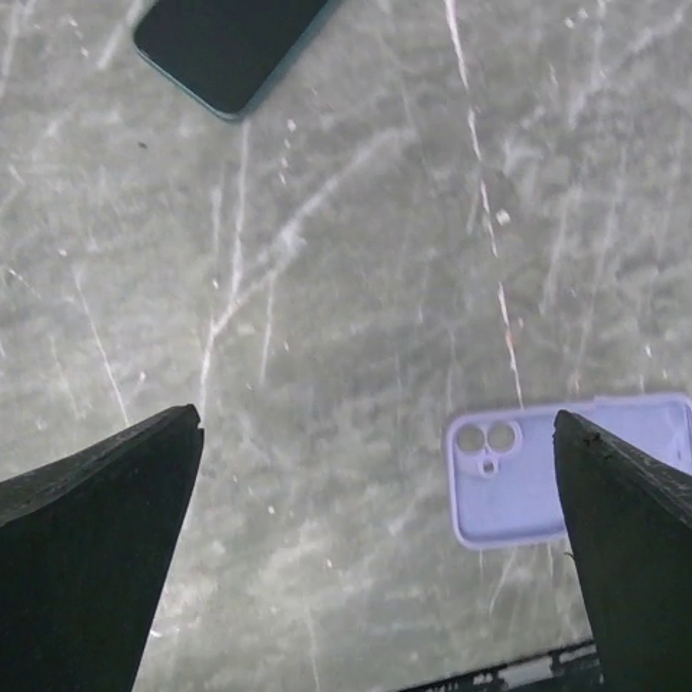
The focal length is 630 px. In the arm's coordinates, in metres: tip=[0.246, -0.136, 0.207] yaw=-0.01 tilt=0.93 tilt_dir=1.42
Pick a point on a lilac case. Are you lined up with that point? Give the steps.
Lilac case: at (500, 476)
Where the gripper would land if lowered straight down: (325, 390)
Error right in the picture ≈ 0.100 m
Error up in the picture ≈ -0.049 m
Picture right, in the arm's axes = (cos(yaw), sin(yaw)) = (cos(-0.01), sin(-0.01)) = (1.000, -0.010)
Picture up, in the arm's axes = (-sin(yaw), cos(yaw)) = (0.010, 1.000)
Move = error right · picture right + error up · picture up = 0.100 · (1.000, -0.010) + (-0.049) · (0.010, 1.000) = (0.100, -0.050) m
Goal = tip + move = (0.246, -0.136) + (0.100, -0.050) = (0.346, -0.186) m
Distance to move = √(0.100² + (-0.050)²) = 0.112 m
Lined up (within 0.02 m)? 0.112 ≥ 0.02, so no
